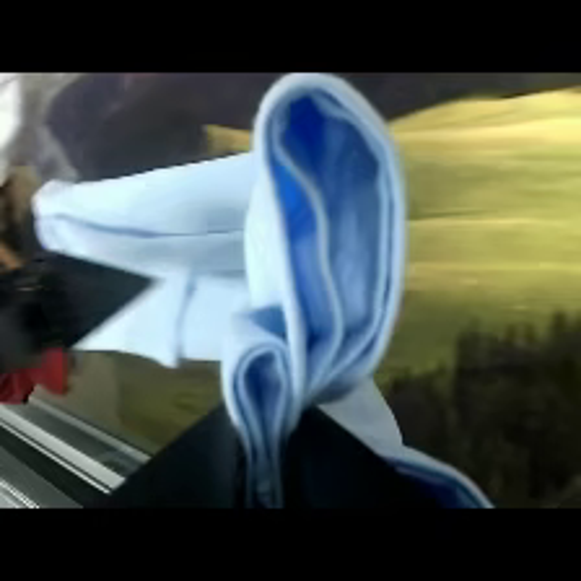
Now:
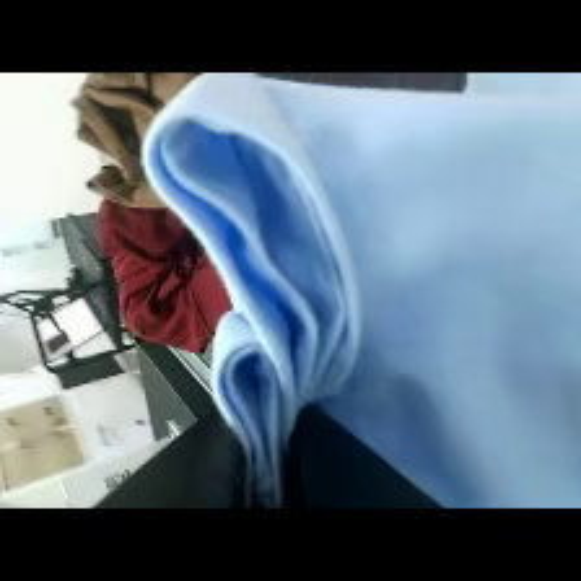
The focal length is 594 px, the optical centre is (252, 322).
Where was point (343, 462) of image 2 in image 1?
on the gripper
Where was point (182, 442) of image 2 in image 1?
on the gripper
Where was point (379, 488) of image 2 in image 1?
on the gripper
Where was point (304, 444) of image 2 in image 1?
on the gripper
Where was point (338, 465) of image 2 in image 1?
on the gripper
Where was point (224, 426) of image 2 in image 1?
on the gripper
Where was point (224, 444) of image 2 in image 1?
on the gripper
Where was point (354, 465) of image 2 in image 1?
on the gripper
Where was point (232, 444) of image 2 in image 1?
on the gripper
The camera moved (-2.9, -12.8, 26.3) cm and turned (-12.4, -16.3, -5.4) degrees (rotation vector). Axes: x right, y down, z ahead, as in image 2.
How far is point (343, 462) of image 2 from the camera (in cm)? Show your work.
Same point in image 1: it moves with the camera, so can't triangulate
Depth ≈ 11.4 cm
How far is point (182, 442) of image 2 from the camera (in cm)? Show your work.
Same point in image 1: it moves with the camera, so can't triangulate
Depth ≈ 12.4 cm
